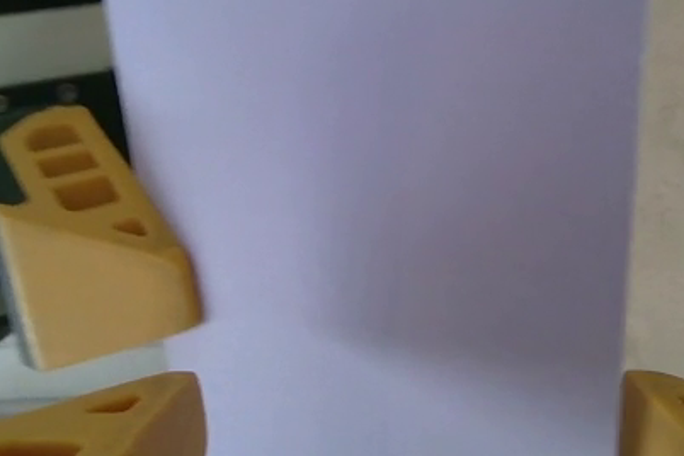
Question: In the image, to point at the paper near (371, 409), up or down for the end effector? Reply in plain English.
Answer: I'd say down.

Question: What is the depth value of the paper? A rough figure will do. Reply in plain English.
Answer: Somewhere near 0.11 m.

